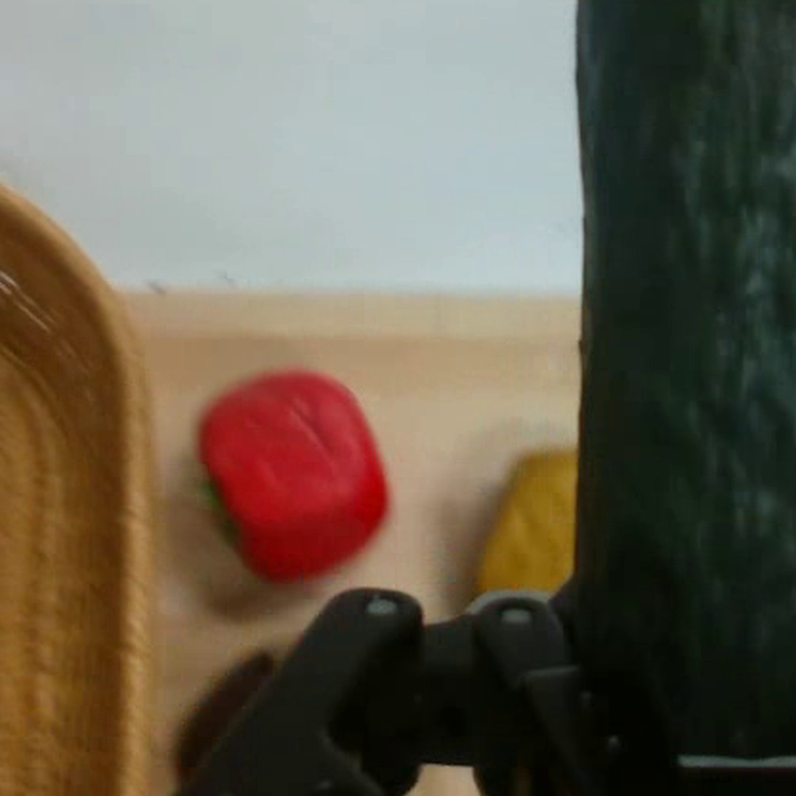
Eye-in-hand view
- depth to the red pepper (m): 0.413
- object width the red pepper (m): 0.058
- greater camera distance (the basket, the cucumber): basket
